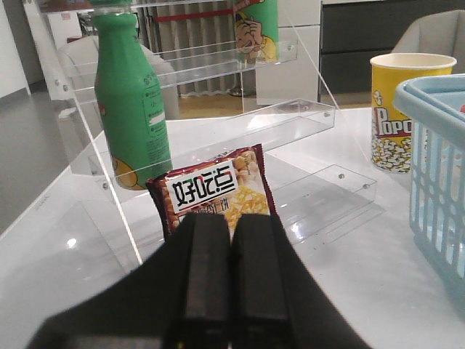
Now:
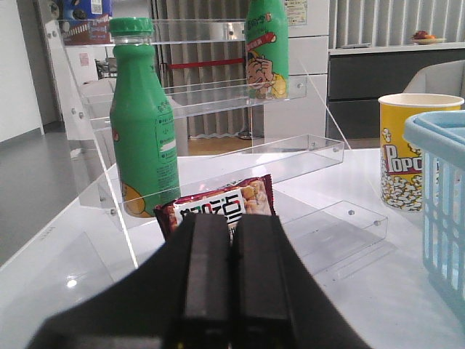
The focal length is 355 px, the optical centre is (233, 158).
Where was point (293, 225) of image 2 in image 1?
[285, 190]
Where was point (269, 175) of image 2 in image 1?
[260, 145]
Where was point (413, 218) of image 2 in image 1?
[401, 179]
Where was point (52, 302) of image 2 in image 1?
[52, 272]
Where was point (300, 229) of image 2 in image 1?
[291, 194]
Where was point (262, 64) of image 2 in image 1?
[251, 26]
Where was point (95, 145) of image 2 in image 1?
[81, 118]
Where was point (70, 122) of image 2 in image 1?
[55, 92]
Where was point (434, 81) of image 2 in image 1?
[428, 33]
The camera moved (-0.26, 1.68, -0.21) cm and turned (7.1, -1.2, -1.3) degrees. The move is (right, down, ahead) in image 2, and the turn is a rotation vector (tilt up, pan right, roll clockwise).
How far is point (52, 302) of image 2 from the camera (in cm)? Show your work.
Same point in image 1: (52, 272)
Lens distortion: small
With the camera's turn undone = (52, 272) rotated by (-7.1, 1.2, 1.3) degrees = (50, 317)
Disparity in y = 317 - 302 = 15 px
Pixels from centre = 317 - 158 = 159 px
Depth = (focal length * move down - pixels from centre * move ahead) / disparity = (355 * 1.68 - 159 * (-0.21)) / 15 = (596.4 - (-33.39)) / 15 = 629.79 / 15 = 42.0 cm
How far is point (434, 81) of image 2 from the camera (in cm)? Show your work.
Same point in image 1: (428, 33)
Lens distortion: small
With the camera's turn undone = (428, 33) rotated by (-7.1, 1.2, 1.3) degrees = (433, 84)
Disparity in y = 84 - 81 = 3 px, too small to triangulate
Estimated depth: about 158.3 cm
